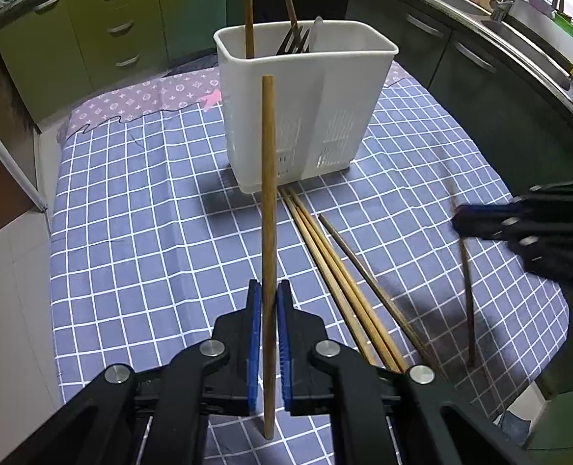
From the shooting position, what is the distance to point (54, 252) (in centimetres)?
25.5

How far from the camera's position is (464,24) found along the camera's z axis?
0.57 meters

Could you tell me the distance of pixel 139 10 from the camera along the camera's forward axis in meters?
1.10

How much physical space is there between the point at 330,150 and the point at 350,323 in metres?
0.17

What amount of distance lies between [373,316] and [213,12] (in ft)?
6.03

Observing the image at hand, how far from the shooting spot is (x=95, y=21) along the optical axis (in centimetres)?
99.6

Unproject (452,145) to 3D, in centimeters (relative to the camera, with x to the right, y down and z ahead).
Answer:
(25.5, -12.8, 39.7)

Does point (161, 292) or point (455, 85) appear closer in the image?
point (161, 292)

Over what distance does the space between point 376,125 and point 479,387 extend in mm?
357

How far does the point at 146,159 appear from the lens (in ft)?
1.07

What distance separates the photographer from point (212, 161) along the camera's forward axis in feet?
1.09

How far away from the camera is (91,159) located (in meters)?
0.32

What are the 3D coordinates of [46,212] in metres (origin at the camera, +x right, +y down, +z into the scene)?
(-1.075, -0.074, 1.044)

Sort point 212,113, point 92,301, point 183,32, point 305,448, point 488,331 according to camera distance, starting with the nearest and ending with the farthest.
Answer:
point 305,448
point 92,301
point 488,331
point 212,113
point 183,32

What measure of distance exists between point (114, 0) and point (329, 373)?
169.5 cm

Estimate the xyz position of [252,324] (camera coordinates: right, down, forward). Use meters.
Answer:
(-0.011, 0.031, 0.097)

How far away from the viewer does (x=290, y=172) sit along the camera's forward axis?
306 millimetres

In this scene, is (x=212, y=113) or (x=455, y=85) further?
(x=455, y=85)

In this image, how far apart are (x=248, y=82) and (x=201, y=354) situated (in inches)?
6.94

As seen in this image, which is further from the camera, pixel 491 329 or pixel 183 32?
pixel 183 32

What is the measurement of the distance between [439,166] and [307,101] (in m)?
0.24

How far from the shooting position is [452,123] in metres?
0.43

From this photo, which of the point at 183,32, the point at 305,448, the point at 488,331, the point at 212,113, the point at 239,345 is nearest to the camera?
the point at 239,345
